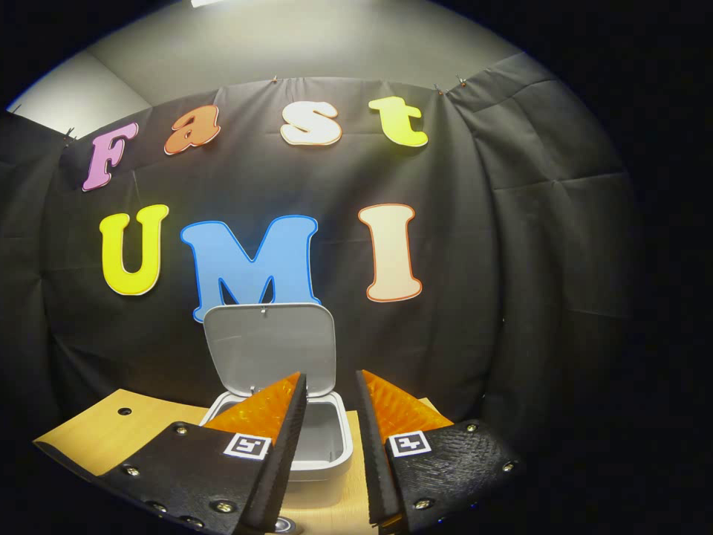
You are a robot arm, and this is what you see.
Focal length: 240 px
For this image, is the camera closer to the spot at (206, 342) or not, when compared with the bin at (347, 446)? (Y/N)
N
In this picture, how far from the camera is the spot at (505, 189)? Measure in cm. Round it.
64 cm
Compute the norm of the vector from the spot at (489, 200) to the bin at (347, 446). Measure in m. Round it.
0.83 m
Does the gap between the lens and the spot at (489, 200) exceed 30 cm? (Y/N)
Y
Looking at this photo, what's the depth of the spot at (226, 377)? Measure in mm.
292 mm
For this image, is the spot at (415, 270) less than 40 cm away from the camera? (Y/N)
N
